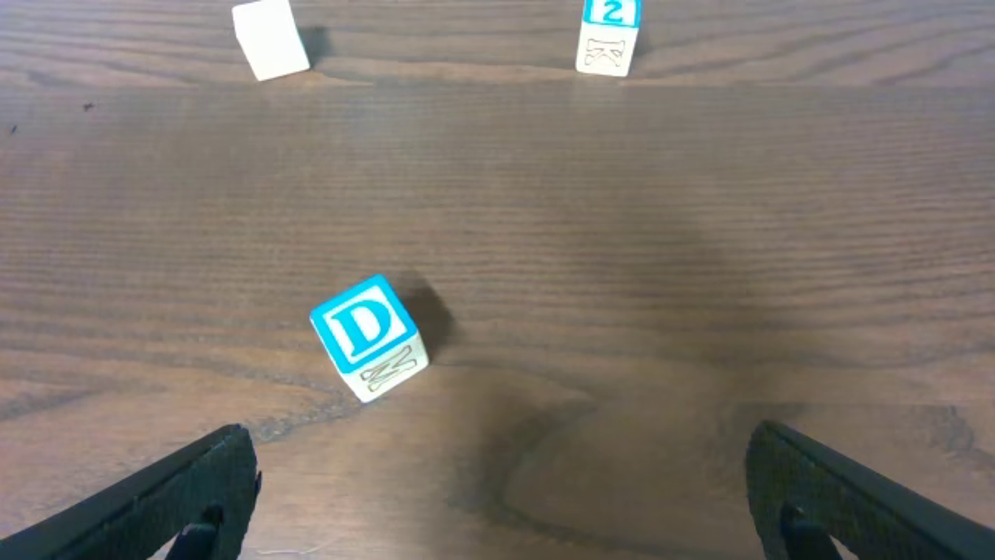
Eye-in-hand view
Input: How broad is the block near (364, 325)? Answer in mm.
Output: Best guess: 30 millimetres.
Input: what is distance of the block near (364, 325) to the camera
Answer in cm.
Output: I'd estimate 17.7 centimetres.
